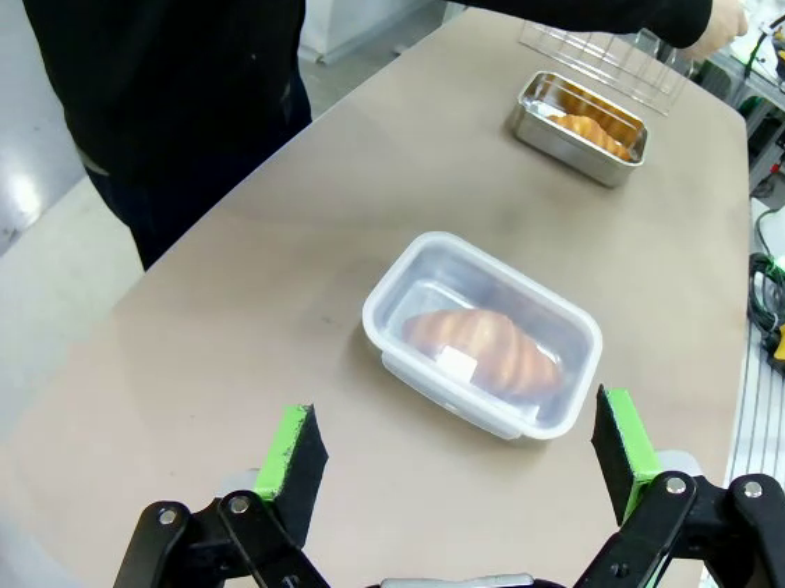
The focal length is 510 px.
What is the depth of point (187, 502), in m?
0.322
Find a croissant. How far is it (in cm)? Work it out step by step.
Pixel: (512, 368)
Edge pixels: (429, 313), (555, 390)
Size in pixels = sqrt((555 - 429)^2 + (390 - 313)^2) = 148 px
Physical size: about 13.4 cm
Distance = focal length * physical size / size in pixels = 510 * 13.4 / 148 = 46.2 cm
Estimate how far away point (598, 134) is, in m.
0.664
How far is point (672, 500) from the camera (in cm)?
9.3
